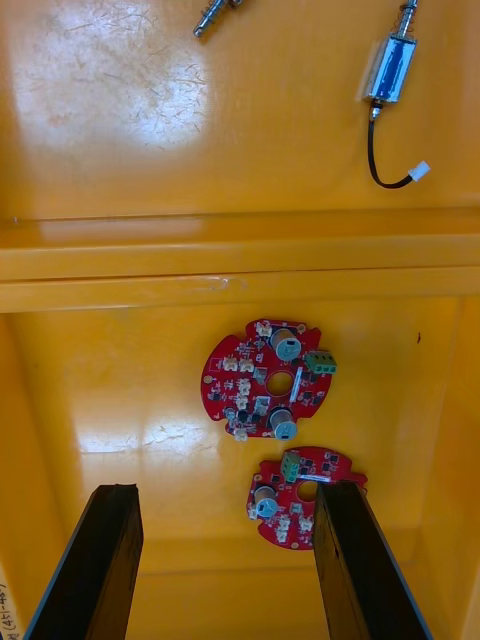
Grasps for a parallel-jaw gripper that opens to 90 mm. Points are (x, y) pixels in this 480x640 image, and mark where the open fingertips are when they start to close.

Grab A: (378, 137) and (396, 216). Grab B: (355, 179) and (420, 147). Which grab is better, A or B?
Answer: B

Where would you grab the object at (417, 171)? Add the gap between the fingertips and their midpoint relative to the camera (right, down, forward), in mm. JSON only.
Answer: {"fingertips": [[358, 176], [419, 150]], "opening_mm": 34, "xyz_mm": [86, -80, 212]}

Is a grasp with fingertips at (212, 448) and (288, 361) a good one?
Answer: No

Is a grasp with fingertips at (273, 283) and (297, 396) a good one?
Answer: No

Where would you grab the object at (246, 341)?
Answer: [[212, 328], [337, 366]]

